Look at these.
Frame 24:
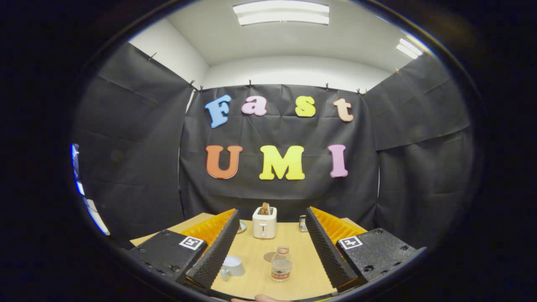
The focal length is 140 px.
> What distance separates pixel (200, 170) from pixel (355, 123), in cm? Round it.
The vector from pixel (200, 170) to pixel (355, 123) has a length of 148 centimetres.
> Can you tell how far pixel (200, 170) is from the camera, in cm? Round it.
From the viewpoint of this photo, pixel (200, 170) is 103 centimetres away.
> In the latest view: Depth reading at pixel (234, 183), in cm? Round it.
The picture puts pixel (234, 183) at a depth of 101 centimetres.
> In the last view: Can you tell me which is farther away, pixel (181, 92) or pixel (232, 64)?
As for pixel (181, 92) and pixel (232, 64), the farther away is pixel (232, 64).
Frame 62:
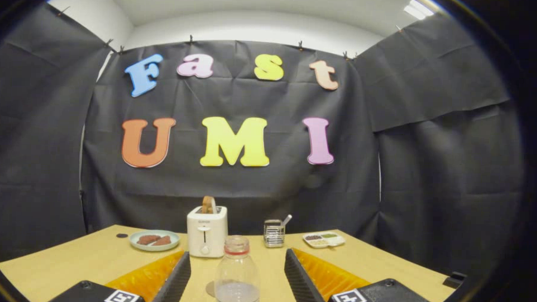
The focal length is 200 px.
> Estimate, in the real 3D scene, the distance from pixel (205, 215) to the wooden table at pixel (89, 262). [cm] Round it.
The actual distance between pixel (205, 215) and the wooden table at pixel (89, 262) is close to 42 centimetres.
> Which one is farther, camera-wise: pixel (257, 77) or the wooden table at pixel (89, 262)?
Depth comparison of pixel (257, 77) and the wooden table at pixel (89, 262): the farther is pixel (257, 77).
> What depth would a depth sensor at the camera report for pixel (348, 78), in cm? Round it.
The camera depth at pixel (348, 78) is 130 centimetres.
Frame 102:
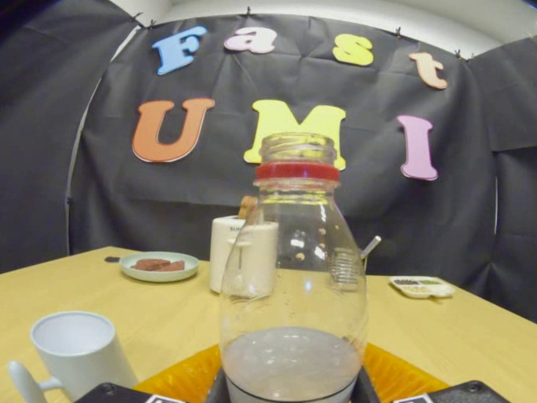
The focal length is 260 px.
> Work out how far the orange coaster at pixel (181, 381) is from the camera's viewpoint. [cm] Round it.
The estimated depth of the orange coaster at pixel (181, 381) from the camera is 8 centimetres.
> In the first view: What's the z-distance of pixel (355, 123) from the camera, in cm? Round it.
From the lens, pixel (355, 123) is about 111 centimetres away.
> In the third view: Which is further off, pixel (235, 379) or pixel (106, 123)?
Of pixel (235, 379) and pixel (106, 123), the camera is farther from pixel (106, 123).
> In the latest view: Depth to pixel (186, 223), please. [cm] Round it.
Seen from the camera, pixel (186, 223) lies at a depth of 82 centimetres.
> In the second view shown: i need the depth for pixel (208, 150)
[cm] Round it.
The camera is separated from pixel (208, 150) by 94 centimetres.
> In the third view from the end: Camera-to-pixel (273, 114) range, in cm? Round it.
The camera sees pixel (273, 114) at a depth of 115 centimetres.
